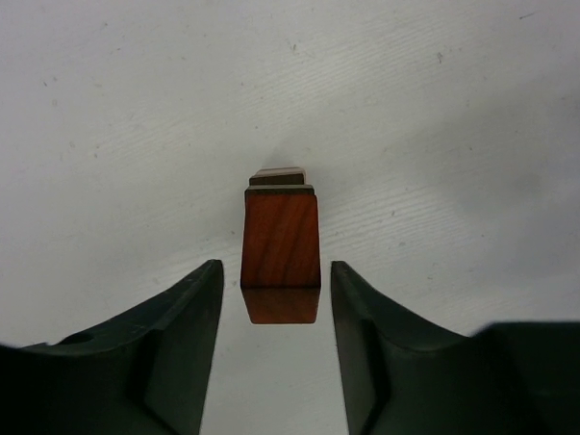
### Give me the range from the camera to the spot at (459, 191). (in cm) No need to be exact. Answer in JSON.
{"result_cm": 28}

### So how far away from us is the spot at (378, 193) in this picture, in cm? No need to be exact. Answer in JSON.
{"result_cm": 28}

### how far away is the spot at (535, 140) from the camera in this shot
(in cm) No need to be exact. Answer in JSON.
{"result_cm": 28}

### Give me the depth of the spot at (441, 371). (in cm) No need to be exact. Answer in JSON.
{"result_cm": 5}

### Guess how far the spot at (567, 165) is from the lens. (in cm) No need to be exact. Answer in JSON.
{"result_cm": 28}

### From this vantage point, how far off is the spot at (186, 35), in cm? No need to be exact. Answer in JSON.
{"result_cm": 26}

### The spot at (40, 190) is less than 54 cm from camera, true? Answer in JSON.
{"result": true}

